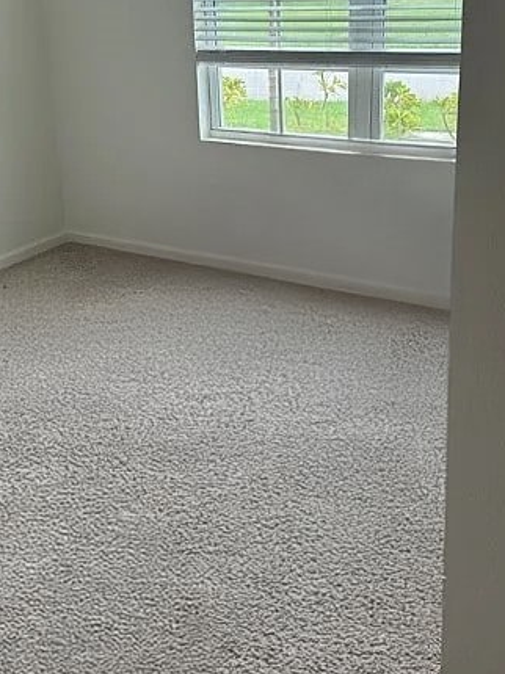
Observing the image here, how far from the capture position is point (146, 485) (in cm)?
266

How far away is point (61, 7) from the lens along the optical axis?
13.8ft

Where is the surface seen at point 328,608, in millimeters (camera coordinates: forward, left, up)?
(2187, -176, -624)

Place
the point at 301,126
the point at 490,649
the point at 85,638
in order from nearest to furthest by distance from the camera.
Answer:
the point at 490,649 < the point at 85,638 < the point at 301,126

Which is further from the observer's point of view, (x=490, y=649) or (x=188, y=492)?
(x=188, y=492)

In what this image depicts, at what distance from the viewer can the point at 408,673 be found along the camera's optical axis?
2.01 m

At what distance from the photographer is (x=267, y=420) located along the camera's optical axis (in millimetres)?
2982

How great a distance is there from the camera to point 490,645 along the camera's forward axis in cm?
158

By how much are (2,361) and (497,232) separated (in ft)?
8.24

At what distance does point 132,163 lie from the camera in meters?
4.36

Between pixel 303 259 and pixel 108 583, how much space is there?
2.10 metres

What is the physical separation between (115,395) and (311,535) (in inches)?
39.8

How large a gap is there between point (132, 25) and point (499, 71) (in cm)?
317

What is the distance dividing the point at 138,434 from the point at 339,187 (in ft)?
5.00

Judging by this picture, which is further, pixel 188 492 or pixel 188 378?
pixel 188 378

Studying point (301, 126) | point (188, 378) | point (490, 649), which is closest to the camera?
point (490, 649)

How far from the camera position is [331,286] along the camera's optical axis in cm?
402

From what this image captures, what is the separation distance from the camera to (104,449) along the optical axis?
2.85 m

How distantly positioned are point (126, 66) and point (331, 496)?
245 cm

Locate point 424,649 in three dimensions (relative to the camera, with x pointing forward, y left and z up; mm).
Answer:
(2075, -375, -677)

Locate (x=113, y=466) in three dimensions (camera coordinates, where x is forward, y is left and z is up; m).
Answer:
(2.76, 0.41, -0.38)

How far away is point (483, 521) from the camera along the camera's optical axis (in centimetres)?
150
